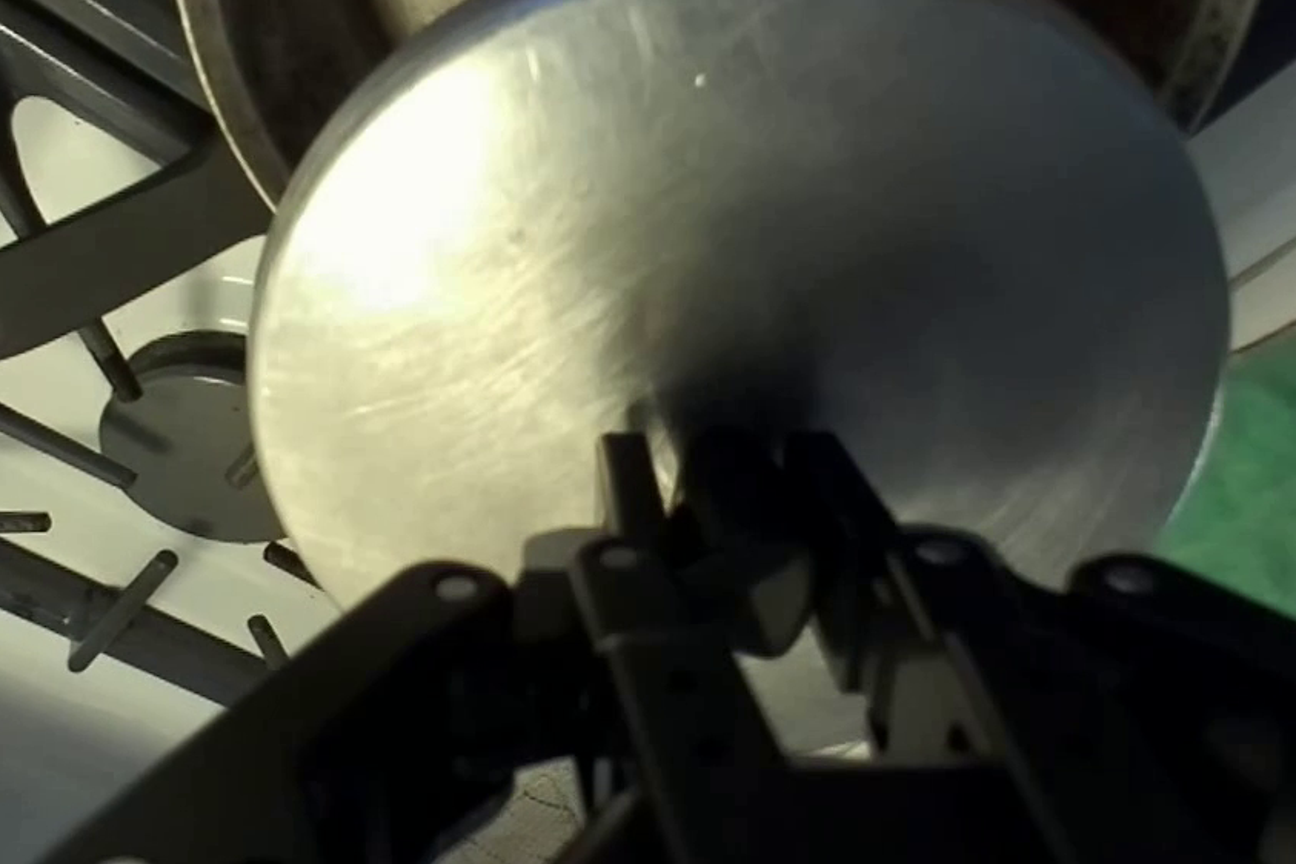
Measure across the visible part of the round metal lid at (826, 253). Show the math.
True size ≈ 13.1 cm
Opposite edges: (263, 269), (1216, 242)
Apparent size = √((1216 - 263)² + (269 - 242)²) = 953 px
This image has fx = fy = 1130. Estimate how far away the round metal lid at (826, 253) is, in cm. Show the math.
Distance = focal length × true size / apparent size = 1130 × 13.1 / 953 = 15.5 cm
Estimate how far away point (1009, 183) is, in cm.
14.9
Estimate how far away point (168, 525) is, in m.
0.408
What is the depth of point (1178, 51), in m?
0.173
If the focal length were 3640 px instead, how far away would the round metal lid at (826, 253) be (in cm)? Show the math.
Distance = focal length × true size / apparent size = 3640 × 13.1 / 953 = 50.0 cm
